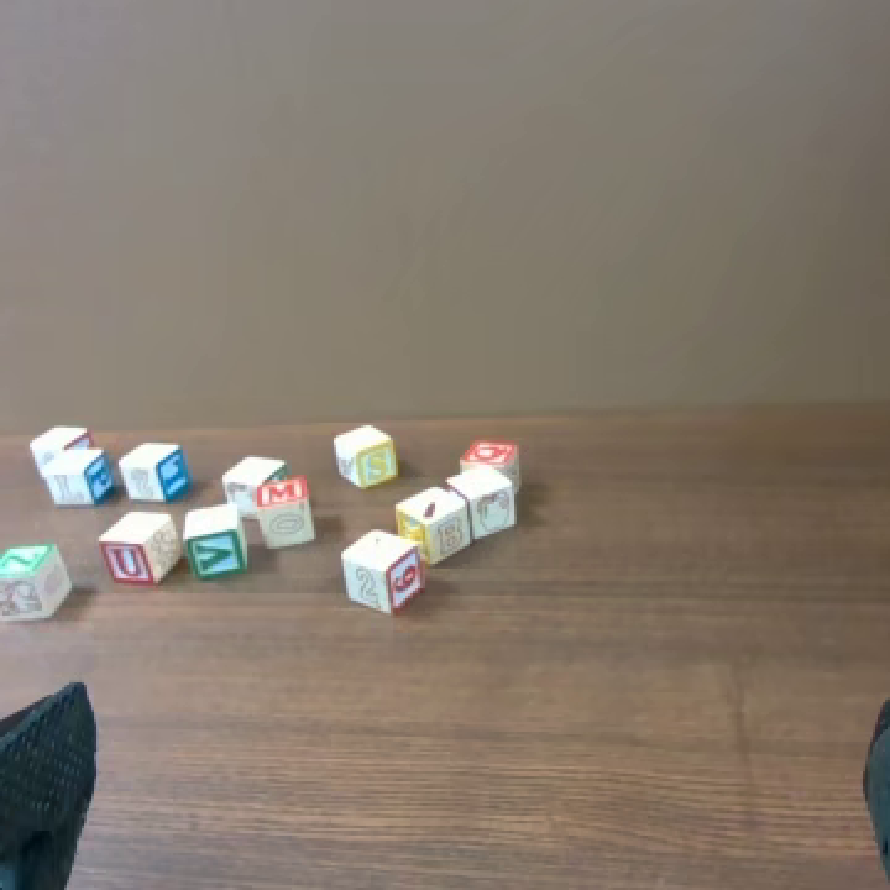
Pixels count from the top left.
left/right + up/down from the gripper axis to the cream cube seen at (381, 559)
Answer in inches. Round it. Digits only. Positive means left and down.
2, 6

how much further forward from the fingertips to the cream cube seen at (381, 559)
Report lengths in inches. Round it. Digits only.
11

